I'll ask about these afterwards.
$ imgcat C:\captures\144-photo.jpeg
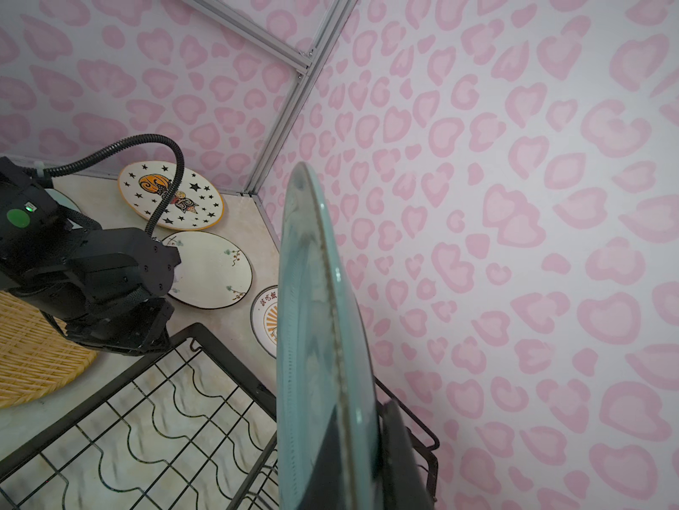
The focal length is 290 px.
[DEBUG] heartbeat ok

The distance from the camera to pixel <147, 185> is 28 in.
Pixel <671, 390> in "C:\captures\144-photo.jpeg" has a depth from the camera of 13 in.
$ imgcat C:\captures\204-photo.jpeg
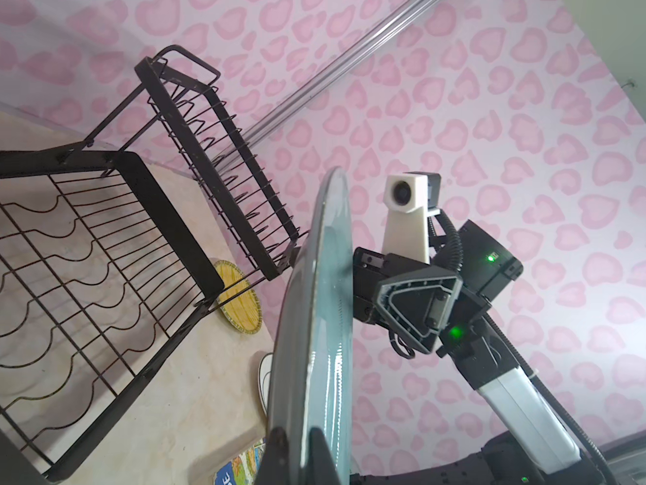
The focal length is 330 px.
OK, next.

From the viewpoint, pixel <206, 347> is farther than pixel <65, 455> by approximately 12 in.
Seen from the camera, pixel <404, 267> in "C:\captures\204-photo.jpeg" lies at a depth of 12 in.
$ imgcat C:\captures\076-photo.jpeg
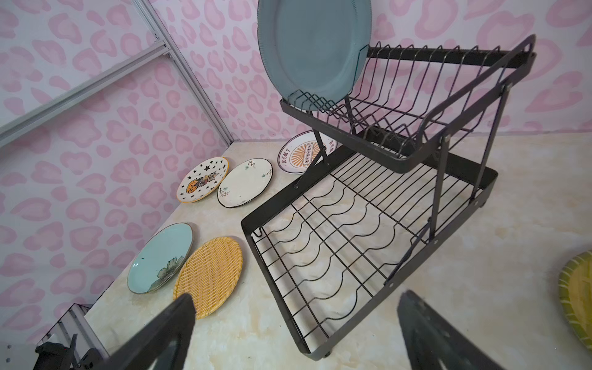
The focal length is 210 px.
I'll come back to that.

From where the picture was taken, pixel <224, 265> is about 19 in away.
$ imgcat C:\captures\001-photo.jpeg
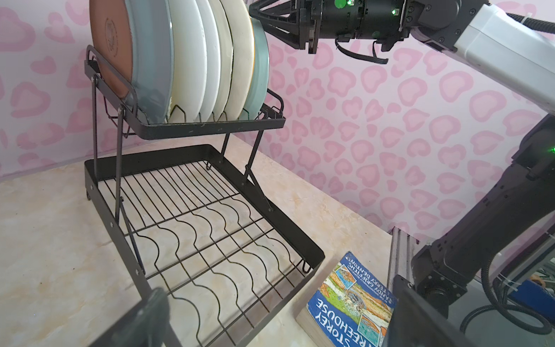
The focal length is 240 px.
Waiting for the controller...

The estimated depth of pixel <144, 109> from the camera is 11 in.
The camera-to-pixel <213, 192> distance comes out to 23 in.
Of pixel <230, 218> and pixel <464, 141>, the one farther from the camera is pixel <464, 141>.
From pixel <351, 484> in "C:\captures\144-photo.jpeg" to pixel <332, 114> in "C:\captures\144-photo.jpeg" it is 31 in.
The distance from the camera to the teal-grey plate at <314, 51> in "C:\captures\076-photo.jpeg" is 14 in.
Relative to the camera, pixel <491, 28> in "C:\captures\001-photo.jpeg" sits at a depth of 10 in.
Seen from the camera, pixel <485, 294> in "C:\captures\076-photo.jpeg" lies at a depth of 12 in.
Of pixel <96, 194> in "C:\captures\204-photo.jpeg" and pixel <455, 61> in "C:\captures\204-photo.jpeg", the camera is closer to pixel <96, 194> in "C:\captures\204-photo.jpeg".
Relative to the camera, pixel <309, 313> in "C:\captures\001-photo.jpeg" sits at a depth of 16 in.
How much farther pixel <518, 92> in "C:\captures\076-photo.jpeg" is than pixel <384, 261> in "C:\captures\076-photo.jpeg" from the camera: 3 in.
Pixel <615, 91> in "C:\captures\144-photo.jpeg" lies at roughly 15 in from the camera.
